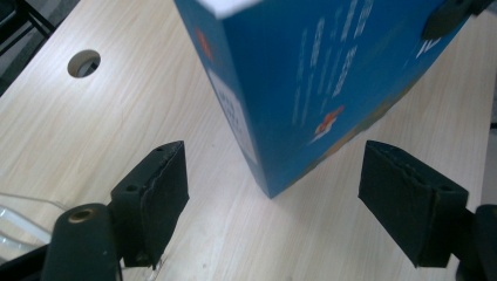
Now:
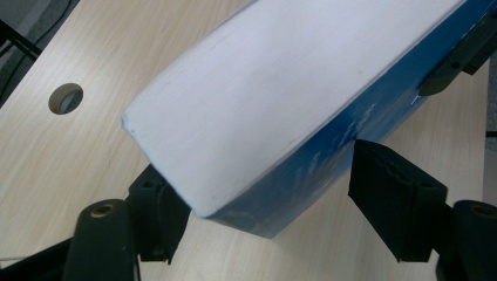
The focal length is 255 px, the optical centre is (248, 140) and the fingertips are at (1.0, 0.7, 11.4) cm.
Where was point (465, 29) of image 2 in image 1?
out of view
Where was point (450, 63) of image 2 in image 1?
[454, 0]
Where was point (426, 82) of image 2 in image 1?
[430, 22]
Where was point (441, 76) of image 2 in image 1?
[445, 15]
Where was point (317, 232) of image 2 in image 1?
[317, 196]
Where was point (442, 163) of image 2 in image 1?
[446, 137]
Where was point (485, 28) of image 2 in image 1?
out of view
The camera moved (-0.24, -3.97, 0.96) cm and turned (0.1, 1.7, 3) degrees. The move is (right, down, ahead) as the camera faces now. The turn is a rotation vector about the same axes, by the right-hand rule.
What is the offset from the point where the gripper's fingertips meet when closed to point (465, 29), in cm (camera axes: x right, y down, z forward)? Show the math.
Same point in image 1: out of view, so can't triangulate
Depth by eye: about 10.6 cm
Right of the camera = (x - centre x) * depth / focal length = (465 - 248) * 10.6 / 255 = 9.0 cm
Down from the camera = (y - centre y) * depth / focal length = (29 - 140) * 10.6 / 255 = -4.6 cm
From the fingertips = (right, down, depth) - fingertips = (9.0, -4.6, 10.6) - (1.0, 0.7, 11.4) = (8.0, -5.3, -0.8) cm
Between the fingers? no
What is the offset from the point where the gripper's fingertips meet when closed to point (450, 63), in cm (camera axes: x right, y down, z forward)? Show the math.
Same point in image 1: (454, 0)
Lens distortion: small
Corrected for the turn = (454, 0) rotated by (-0.1, -1.7, -3) degrees = (434, -6)
Parallax in y = -6 - 63 = -69 px
Pixels from centre = -6 - 140 = -146 px
Depth = (focal length * move down - pixels from centre * move ahead) / parallax = (255 * (-3.97) - (-146) * 0.96) / (-69) = (-1012.35 - (-140.16)) / (-69) = -872.19 / (-69) = 12.6 cm
Right of the camera = (x - centre x) * depth / focal length = (450 - 248) * 12.6 / 255 = 10.0 cm
Down from the camera = (y - centre y) * depth / focal length = (63 - 140) * 12.6 / 255 = -3.8 cm
From the fingertips = (right, down, depth) - fingertips = (10.0, -3.8, 12.6) - (1.0, 0.7, 11.4) = (9.0, -4.5, 1.2) cm
Between the fingers? no
